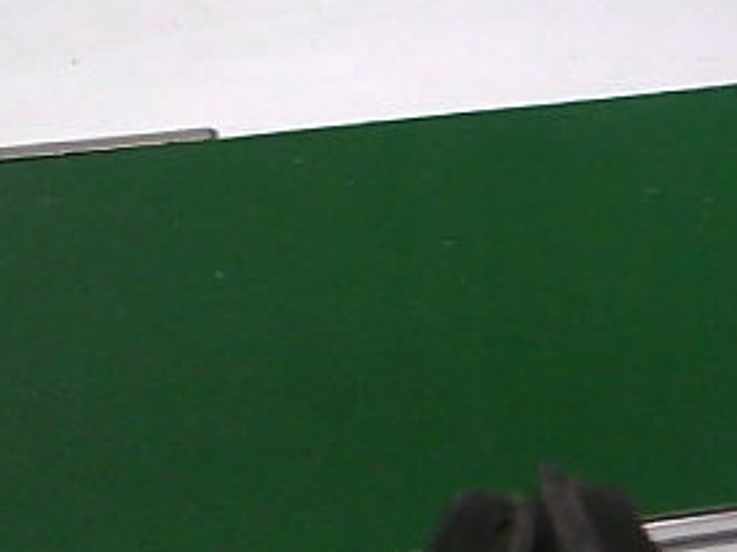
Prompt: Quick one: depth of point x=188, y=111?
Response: Approximately 514 mm.

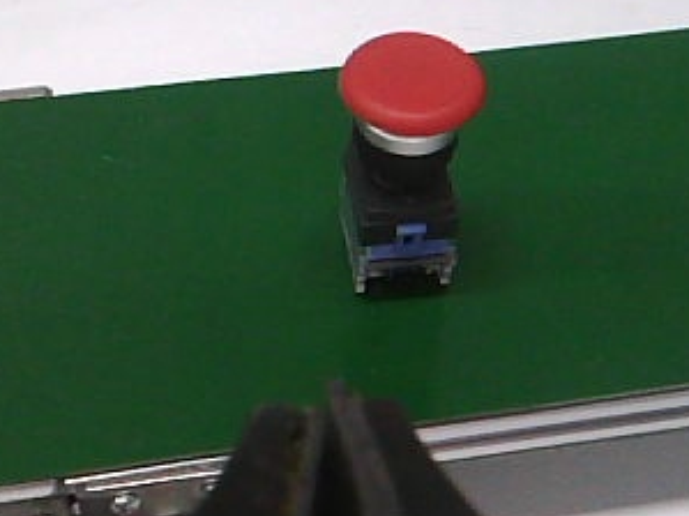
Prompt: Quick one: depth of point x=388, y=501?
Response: Approximately 94 mm.

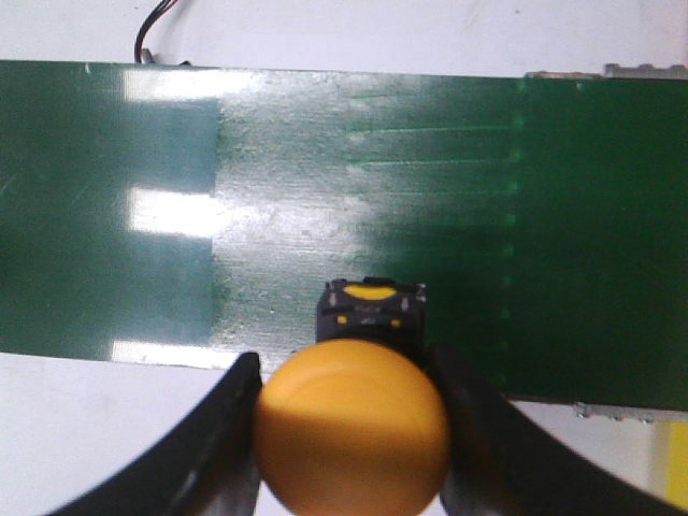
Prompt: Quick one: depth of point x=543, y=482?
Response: Approximately 66 mm.

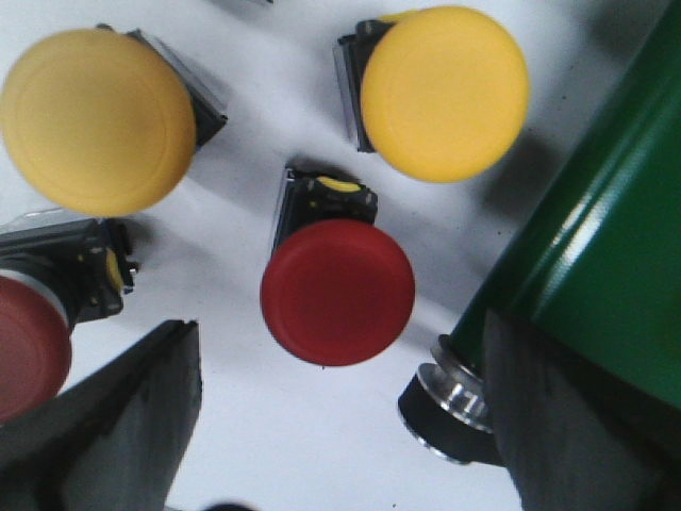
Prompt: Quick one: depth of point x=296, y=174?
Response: Approximately 176 mm.

